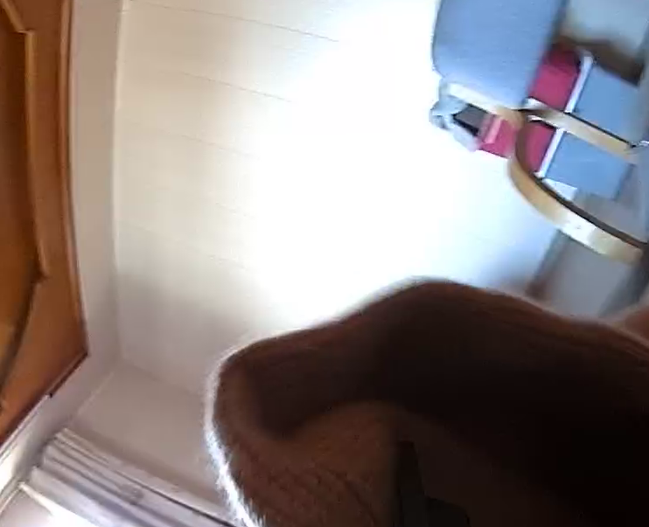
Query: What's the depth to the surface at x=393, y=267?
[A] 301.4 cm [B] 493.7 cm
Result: A
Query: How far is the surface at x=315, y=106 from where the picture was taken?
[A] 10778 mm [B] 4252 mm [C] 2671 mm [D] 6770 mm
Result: C
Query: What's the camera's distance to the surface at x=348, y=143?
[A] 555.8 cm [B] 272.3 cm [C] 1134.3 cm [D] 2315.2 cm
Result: B
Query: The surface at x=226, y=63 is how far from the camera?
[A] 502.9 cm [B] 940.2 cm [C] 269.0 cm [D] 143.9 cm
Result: C
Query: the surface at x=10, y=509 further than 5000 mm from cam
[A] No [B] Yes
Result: A
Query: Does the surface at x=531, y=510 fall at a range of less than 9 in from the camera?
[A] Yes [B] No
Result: A
